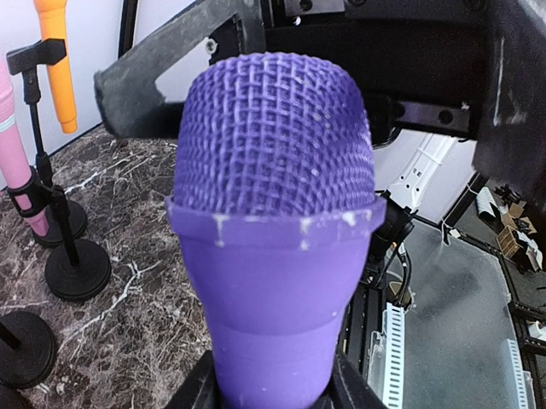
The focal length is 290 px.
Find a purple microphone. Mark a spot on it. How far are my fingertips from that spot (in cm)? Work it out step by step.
Where the fingertips would meet: pixel (272, 360), depth ≈ 9.2 cm
Purple microphone: pixel (275, 210), depth ≈ 4.8 cm
Forward = object depth - fingertip depth = 4.8 - 9.2 = -4.4 cm
Right of the fingertips ≈ -0.1 cm
Down from the fingertips ≈ -5.3 cm
Straight-line distance = √(forward² + right² + down²) = √((-4.4)² + (-0.1)² + (-5.3)²) = 6.9 cm
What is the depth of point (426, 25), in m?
0.072
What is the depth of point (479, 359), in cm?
42.4
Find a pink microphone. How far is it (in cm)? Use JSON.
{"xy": [14, 164], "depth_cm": 21.5}
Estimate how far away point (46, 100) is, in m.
0.500
